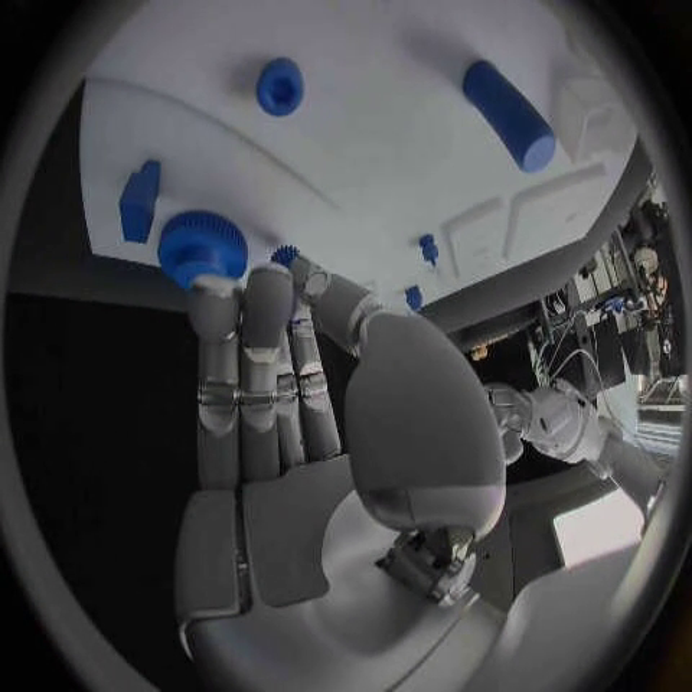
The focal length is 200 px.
Q1. Could you figure out which of point (366, 268) and the large blue gear at (202, 244) is farther away?
A1. Point (366, 268) is more distant.

Q2. how far point (495, 188) from point (362, 201)
A2. approx 0.099 m

Q3. Compare point (309, 201) with point (170, 294): which one is closer to the camera?
A3. Going with point (309, 201).

Q4. closer one? point (495, 188) / point (427, 235)
A4. Point (495, 188), by the look of it.

Q5. What's the distance to point (202, 270) from the camera position?
A5. I'd estimate 0.094 m.

Q6. What's the spatial distance between point (309, 201) and point (170, 294)?
A6. Close to 0.156 m.

